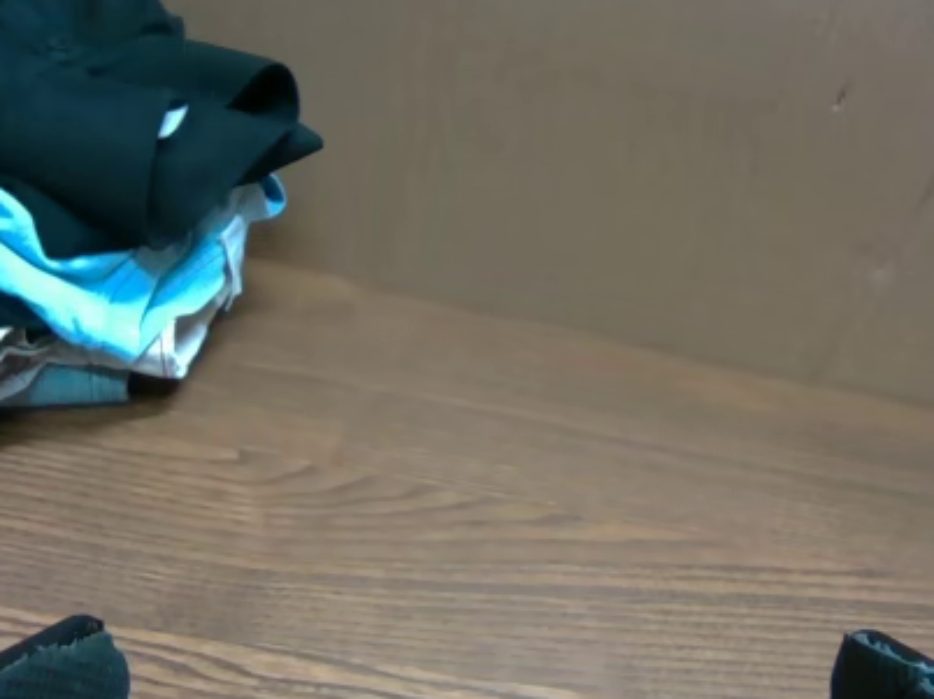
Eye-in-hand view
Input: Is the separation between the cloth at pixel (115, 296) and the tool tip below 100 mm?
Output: No
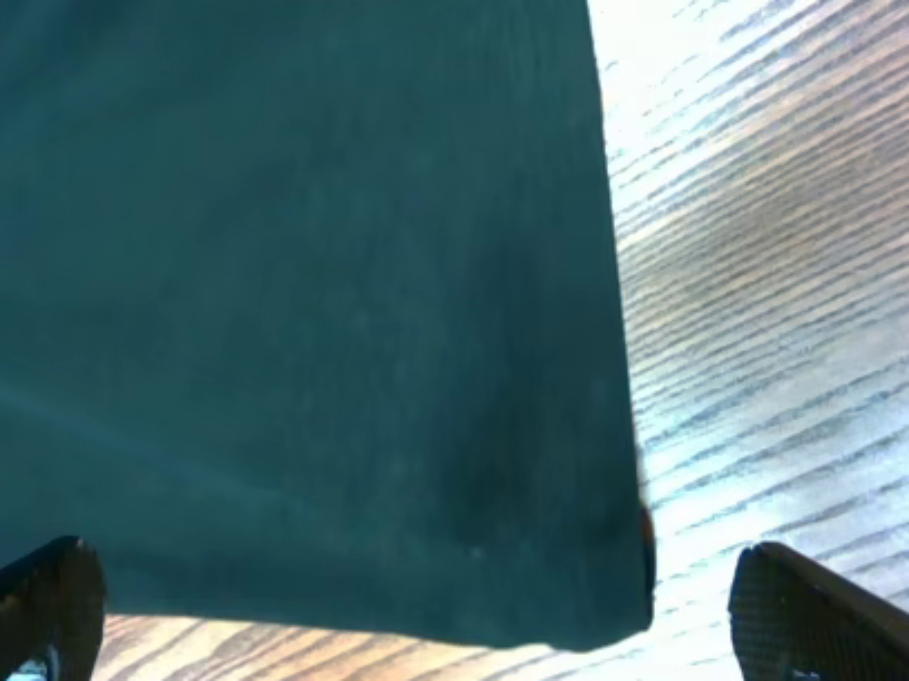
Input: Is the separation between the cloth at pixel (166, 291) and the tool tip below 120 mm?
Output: No
